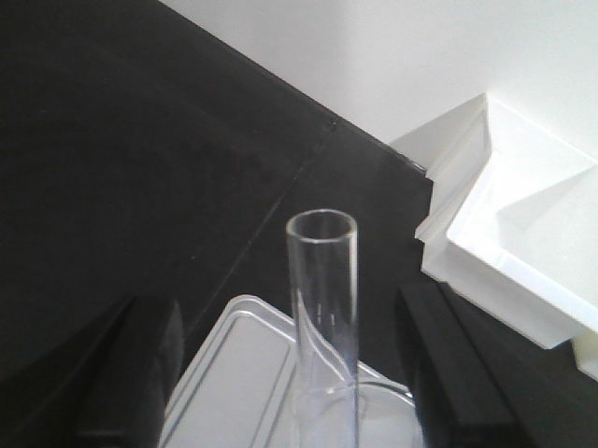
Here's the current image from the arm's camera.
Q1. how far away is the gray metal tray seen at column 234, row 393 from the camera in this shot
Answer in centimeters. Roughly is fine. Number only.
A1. 24

